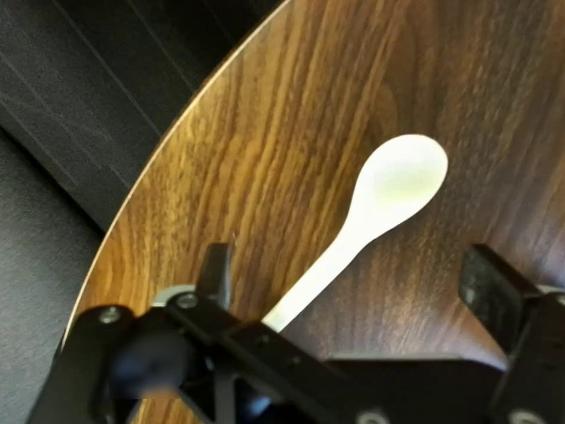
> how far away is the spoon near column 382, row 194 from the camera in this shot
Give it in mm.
approx. 197 millimeters
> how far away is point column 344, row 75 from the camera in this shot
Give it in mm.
approx. 183 millimeters
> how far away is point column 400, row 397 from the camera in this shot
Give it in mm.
approx. 85 millimeters
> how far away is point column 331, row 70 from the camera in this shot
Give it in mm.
approx. 182 millimeters
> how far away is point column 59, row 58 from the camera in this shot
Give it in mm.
approx. 1021 millimeters
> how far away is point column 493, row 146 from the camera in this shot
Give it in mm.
approx. 211 millimeters
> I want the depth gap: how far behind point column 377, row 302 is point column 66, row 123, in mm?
approx. 846 millimeters
